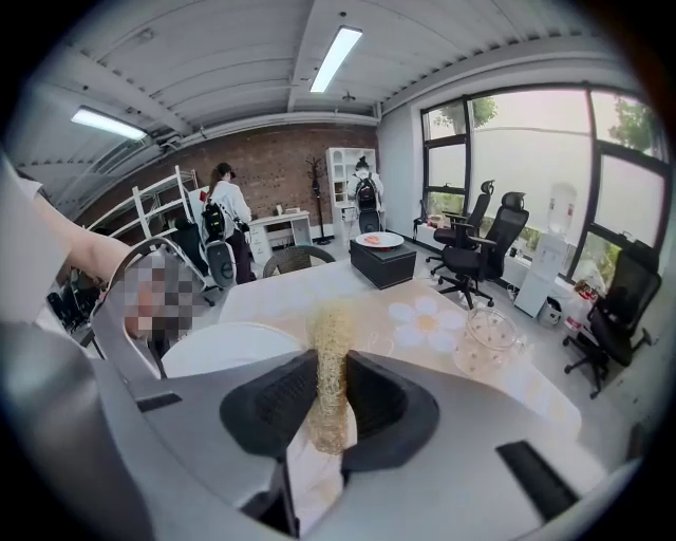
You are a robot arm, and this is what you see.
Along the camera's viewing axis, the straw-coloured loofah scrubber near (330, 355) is 10 centimeters out.
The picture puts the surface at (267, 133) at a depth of 235 centimeters.
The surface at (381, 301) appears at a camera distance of 40 centimeters.
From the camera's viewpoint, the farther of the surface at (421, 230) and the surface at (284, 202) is the surface at (284, 202).
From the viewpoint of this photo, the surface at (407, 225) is 294 centimeters away.
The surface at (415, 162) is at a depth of 232 centimeters.
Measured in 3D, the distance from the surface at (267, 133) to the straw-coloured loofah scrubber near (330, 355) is 378 centimeters.
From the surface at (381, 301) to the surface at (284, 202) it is 328 centimeters.
